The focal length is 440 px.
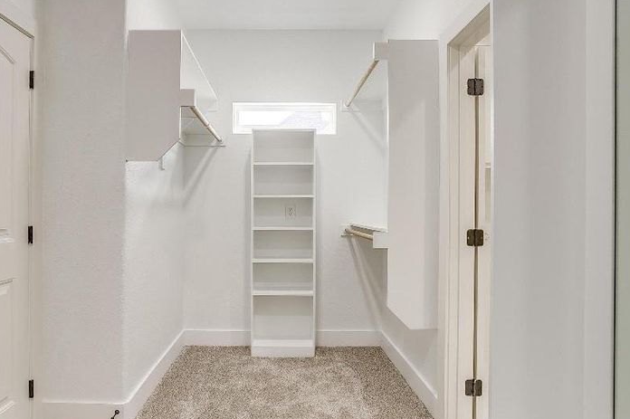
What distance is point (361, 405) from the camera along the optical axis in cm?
256

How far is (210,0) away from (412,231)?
2.29 m

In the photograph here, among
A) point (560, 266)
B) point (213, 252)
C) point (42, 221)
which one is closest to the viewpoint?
point (560, 266)

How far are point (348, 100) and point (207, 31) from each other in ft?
4.54

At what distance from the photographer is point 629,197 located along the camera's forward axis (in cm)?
85

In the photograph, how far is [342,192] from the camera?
383 centimetres

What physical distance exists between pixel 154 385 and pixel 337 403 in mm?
1165

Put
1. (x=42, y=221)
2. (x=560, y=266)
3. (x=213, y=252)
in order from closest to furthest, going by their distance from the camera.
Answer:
(x=560, y=266) → (x=42, y=221) → (x=213, y=252)

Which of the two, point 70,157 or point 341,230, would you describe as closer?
point 70,157

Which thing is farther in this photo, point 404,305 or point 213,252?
point 213,252

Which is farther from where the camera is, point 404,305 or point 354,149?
point 354,149

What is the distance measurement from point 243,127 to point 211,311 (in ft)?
5.39

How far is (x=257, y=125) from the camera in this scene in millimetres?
3838

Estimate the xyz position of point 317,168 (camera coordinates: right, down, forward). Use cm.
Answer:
(1, -36, 381)

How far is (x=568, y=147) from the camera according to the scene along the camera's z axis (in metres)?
0.92

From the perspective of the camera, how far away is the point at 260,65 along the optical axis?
3773mm

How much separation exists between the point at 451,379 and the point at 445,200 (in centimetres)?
92

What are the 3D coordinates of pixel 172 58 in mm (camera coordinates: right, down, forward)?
(-753, -796, 2249)

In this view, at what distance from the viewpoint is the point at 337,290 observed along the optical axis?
3831 mm

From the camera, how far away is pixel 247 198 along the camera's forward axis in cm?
378

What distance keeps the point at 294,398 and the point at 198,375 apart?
78 centimetres

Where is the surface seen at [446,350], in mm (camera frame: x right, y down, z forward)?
(673, 728, 2305)

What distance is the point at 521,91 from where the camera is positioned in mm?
906
